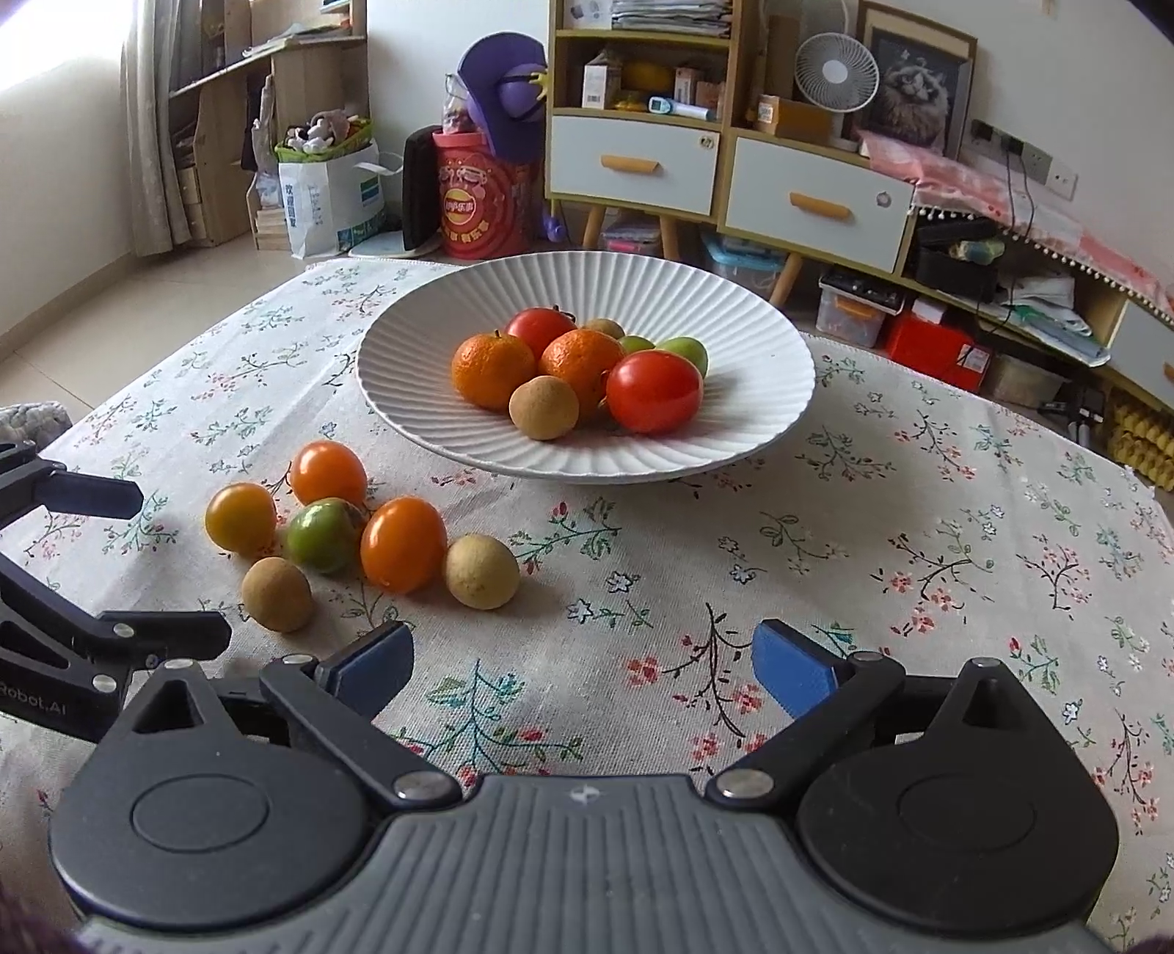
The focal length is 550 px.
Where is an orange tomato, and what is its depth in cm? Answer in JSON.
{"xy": [405, 538], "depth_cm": 17.4}
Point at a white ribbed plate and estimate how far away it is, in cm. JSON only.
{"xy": [760, 382], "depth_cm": 23.1}
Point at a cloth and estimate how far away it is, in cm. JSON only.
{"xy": [915, 521], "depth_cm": 21.9}
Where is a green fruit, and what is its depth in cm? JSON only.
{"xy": [323, 534], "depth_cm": 17.5}
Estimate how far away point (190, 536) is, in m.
0.197
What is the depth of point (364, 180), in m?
1.272
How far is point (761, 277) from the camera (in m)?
1.054
